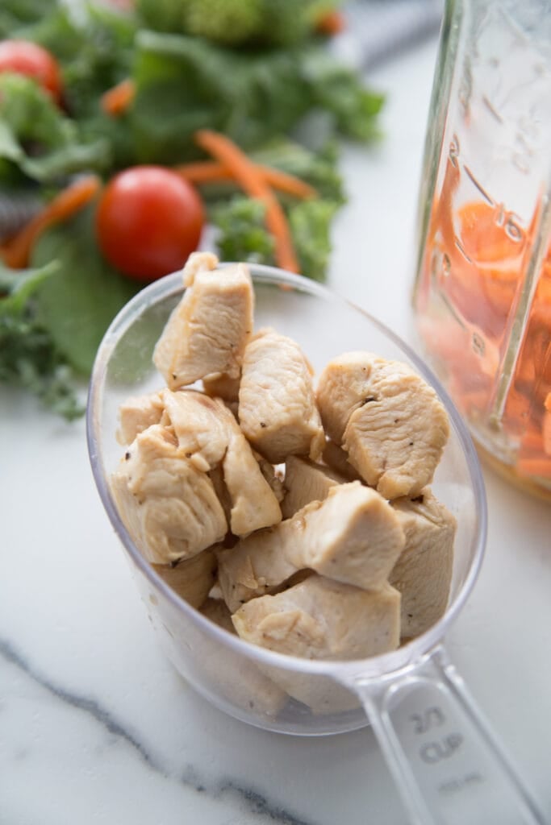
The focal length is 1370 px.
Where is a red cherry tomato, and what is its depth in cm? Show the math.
Pixel: (148, 221)
Endpoints: (138, 279), (159, 166)
Size in the image = sqrt((159 - 138)^2 + (279 - 166)^2) = 115 px
Real size ≈ 2.8 cm
Distance = focal length * real size / size in the image = 1370 * 2.8 / 115 = 33.4 cm
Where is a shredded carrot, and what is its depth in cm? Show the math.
Pixel: (227, 175)
Endpoints: (176, 167), (316, 192)
Size in the image = sqrt((316 - 176)^2 + (192 - 167)^2) = 142 px
Real size ≈ 3.6 cm
Distance = focal length * real size / size in the image = 1370 * 3.6 / 142 = 34.7 cm
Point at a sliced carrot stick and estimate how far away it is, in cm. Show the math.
Pixel: (252, 190)
Endpoints: (206, 129), (298, 271)
Size in the image = sqrt((298 - 206)^2 + (271 - 129)^2) = 169 px
Real size ≈ 4.2 cm
Distance = focal length * real size / size in the image = 1370 * 4.2 / 169 = 34.0 cm
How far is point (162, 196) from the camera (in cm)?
32.6
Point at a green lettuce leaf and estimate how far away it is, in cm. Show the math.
Pixel: (78, 290)
Endpoints: (73, 219), (83, 375)
Size in the image = sqrt((83 - 73)^2 + (375 - 219)^2) = 156 px
Real size ≈ 3.7 cm
Distance = focal length * real size / size in the image = 1370 * 3.7 / 156 = 32.5 cm
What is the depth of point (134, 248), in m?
0.325
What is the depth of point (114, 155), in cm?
35.3
